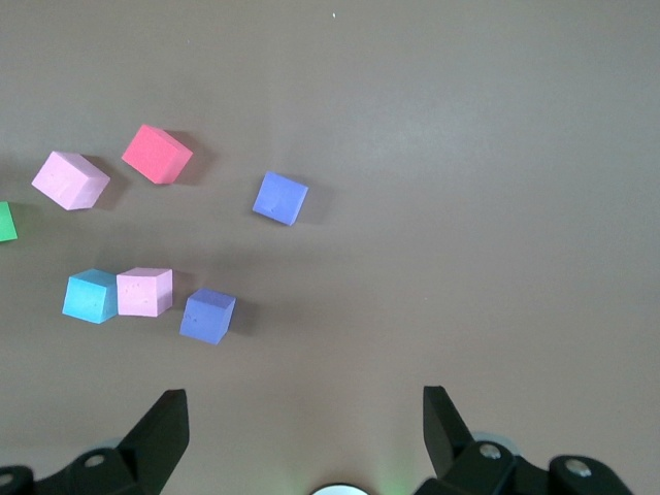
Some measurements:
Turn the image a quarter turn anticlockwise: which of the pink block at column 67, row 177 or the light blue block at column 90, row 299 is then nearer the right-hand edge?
The light blue block
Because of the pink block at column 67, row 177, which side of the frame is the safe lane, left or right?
Right
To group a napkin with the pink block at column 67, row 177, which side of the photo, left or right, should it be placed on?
Left
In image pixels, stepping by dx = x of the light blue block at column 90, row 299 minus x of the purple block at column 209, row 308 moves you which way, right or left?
Left
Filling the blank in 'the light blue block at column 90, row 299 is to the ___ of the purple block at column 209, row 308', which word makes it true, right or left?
Left
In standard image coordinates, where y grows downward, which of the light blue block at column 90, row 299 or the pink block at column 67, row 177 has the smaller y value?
The pink block
